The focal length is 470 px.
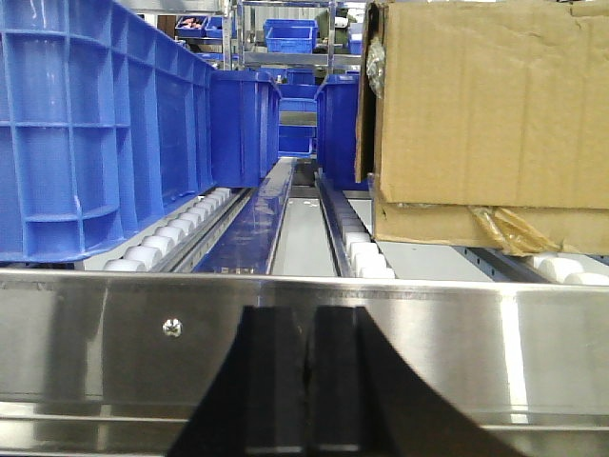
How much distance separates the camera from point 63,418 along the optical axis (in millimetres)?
245

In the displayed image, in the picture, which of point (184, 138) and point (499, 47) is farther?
point (184, 138)

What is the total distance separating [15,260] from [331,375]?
25.5cm

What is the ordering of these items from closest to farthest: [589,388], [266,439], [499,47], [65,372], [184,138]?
[266,439] → [65,372] → [589,388] → [499,47] → [184,138]

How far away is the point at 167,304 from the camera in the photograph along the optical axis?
0.225 metres

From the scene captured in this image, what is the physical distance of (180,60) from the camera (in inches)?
19.19

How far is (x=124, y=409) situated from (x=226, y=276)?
8.8 centimetres

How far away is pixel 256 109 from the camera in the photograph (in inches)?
27.78

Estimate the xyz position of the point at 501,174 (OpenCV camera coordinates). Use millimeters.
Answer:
(155, -32, 368)

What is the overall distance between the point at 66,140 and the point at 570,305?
28.3 centimetres

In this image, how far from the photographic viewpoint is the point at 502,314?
22.1 centimetres

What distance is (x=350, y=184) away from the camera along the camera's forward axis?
2.388ft

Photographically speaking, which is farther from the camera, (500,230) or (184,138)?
(184,138)

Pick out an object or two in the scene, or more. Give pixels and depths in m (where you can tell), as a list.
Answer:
- cardboard box (490, 114): 0.361 m
- blue crate (94, 124): 0.292 m
- steel shelf rail (304, 324)

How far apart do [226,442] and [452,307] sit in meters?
0.170

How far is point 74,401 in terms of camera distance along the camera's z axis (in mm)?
226

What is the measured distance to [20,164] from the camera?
0.271 m

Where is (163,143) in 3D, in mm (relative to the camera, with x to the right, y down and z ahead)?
(-133, -68, 440)
